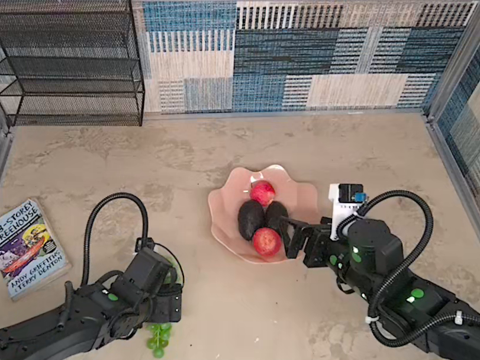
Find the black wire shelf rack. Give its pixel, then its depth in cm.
(52, 59), 112.9 cm
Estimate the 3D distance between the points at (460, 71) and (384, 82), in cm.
17.9
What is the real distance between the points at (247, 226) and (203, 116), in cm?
41.9
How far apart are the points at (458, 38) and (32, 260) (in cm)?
111.3
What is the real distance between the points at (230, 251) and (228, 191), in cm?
15.4
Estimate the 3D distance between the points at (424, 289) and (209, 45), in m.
0.74
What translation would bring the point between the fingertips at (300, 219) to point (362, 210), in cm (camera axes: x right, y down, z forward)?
6.8, -3.2, -12.6
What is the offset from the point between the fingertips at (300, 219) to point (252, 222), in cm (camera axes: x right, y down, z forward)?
-7.4, 2.4, 13.5
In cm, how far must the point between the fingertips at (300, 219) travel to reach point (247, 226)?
16.7
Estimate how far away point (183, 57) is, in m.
1.13
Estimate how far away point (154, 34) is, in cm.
107.7
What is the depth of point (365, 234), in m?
0.62
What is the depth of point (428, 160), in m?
1.13
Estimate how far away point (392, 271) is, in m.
0.60
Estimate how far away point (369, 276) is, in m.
0.62
